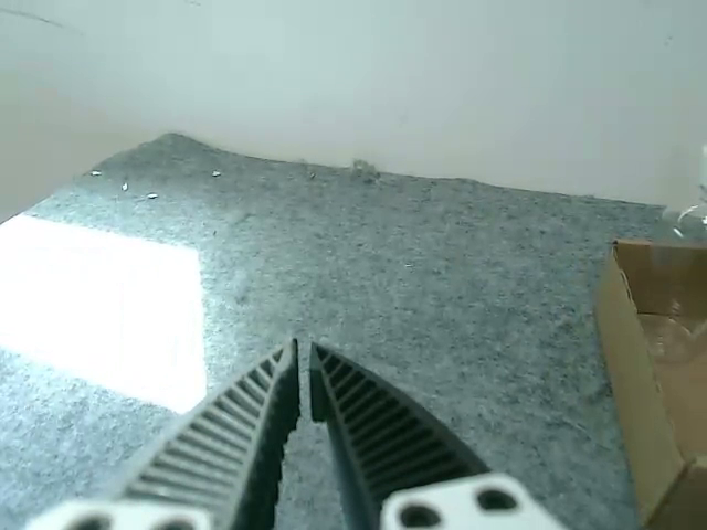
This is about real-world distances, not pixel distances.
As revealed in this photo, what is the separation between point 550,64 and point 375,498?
1.495ft

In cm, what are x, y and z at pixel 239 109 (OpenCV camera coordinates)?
(-13.6, -19.1, 60.1)

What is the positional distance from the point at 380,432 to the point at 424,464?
1.1 centimetres

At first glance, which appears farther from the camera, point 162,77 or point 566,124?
point 162,77

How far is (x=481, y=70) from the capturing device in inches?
18.49

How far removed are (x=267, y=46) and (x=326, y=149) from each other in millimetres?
125

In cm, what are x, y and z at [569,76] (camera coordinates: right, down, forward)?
(19.2, -17.0, 44.4)

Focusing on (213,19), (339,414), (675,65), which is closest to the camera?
(339,414)

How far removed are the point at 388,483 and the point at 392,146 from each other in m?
0.504

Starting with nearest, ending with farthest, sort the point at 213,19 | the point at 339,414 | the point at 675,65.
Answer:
1. the point at 339,414
2. the point at 675,65
3. the point at 213,19

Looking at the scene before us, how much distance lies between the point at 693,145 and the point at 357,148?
324 mm

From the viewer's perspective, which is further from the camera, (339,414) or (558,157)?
(558,157)

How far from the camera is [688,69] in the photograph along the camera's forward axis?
40.3 centimetres

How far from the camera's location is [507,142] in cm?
50.4

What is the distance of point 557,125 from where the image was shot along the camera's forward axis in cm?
47.5

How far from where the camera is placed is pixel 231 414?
0.100 meters

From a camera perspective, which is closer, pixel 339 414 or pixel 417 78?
pixel 339 414

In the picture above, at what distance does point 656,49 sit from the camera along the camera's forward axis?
40.4 cm

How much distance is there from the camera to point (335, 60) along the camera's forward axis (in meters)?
0.518

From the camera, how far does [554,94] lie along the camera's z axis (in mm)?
459

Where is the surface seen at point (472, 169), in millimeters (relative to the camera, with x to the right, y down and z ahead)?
(128, -105, 531)

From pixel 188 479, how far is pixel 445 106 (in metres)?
0.483

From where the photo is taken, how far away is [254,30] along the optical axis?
0.533 metres
